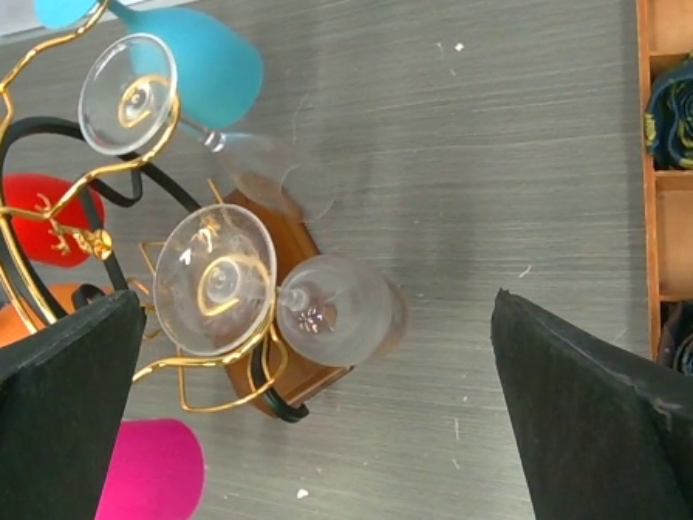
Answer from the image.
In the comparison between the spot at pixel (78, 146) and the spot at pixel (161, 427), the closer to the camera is the spot at pixel (161, 427).
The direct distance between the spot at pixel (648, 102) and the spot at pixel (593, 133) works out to 3.3 inches.
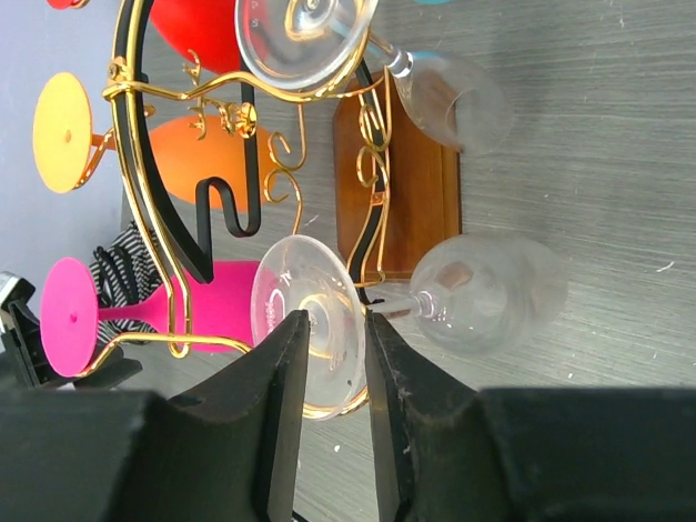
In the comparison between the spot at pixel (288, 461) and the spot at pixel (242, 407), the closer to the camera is the spot at pixel (242, 407).
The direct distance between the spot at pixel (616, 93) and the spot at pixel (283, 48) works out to 11.4 inches.
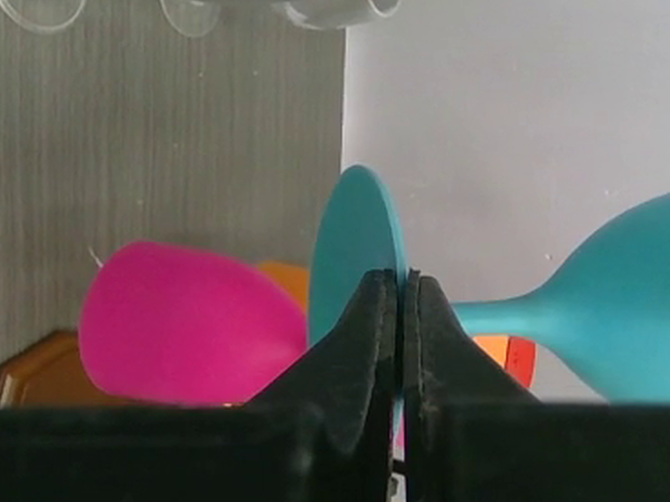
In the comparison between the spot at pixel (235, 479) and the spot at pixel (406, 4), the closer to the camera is the spot at pixel (235, 479).
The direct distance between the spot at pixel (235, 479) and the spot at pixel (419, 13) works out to 30.7 inches.
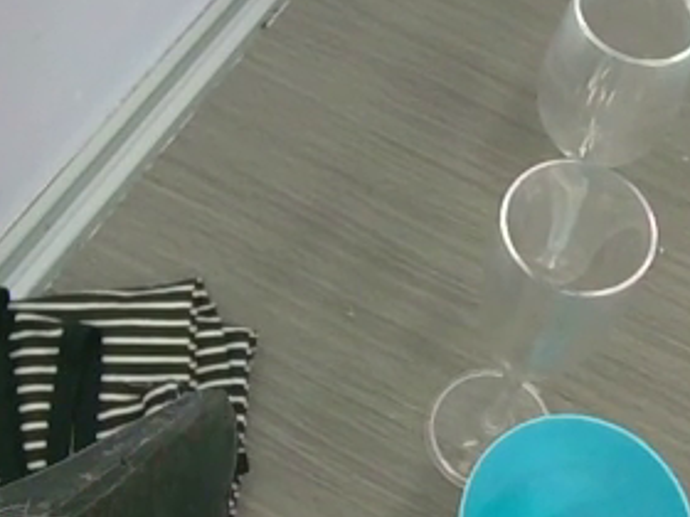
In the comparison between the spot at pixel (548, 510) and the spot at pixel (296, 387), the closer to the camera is the spot at pixel (548, 510).
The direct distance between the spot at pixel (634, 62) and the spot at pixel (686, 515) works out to 7.4 inches.
